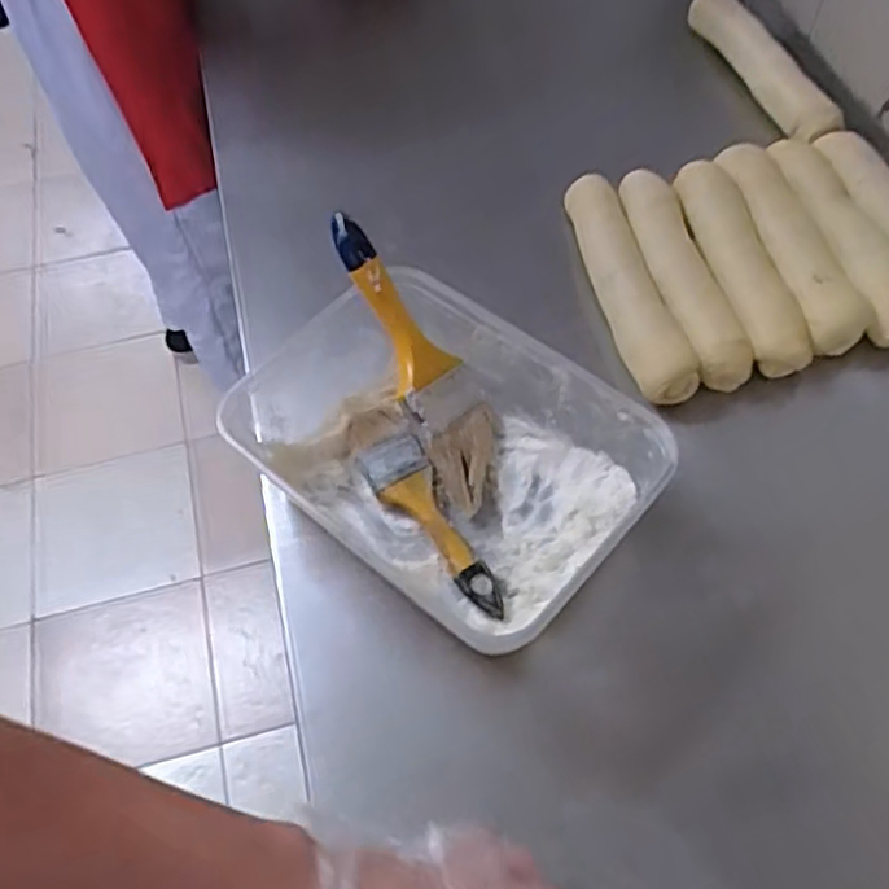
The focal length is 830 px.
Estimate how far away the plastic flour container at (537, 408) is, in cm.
56.7
